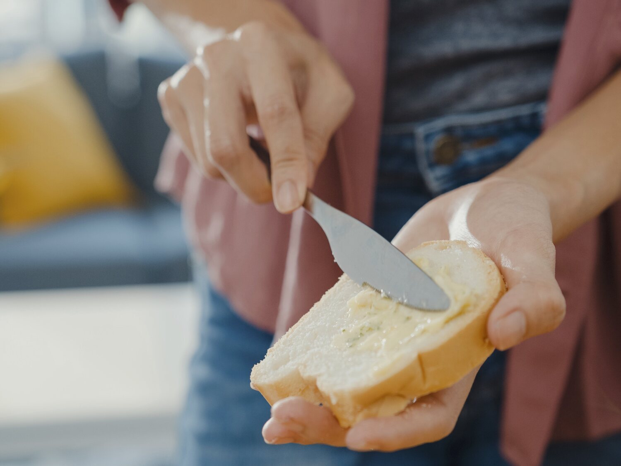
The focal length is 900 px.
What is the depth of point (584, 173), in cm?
41.4
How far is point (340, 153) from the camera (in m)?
0.45
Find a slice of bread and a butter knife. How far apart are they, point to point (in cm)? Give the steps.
Slice of bread: at (386, 340), depth ≈ 37.4 cm
Butter knife: at (369, 253), depth ≈ 38.7 cm
Gap in the image plane ≈ 3.6 cm
Depth gap = 38.7 - 37.4 = 1.3 cm
Straight-line distance = sqrt(gap in the image plane^2 + depth gap^2) = sqrt(3.6^2 + 1.3^2) = 3.8 cm
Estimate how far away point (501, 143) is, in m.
0.47
